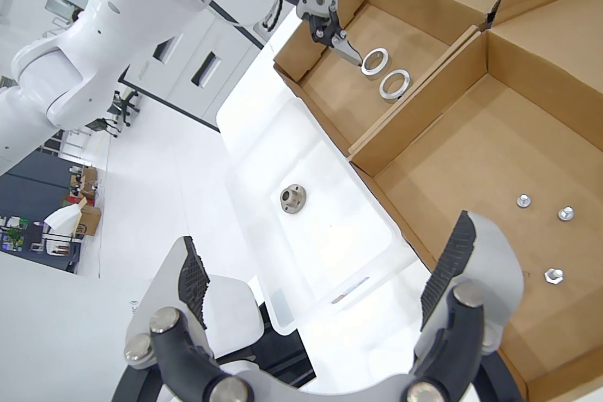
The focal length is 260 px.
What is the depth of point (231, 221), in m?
1.86
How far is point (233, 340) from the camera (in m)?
0.47
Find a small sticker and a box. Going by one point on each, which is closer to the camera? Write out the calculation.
Small sticker: at (340, 300), depth: about 34.1 cm
Box: at (90, 216), depth: about 360.7 cm
Comparison: 34.1 < 360.7
Answer: small sticker
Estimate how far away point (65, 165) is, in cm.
391.6
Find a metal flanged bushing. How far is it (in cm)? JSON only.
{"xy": [383, 92], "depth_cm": 40.5}
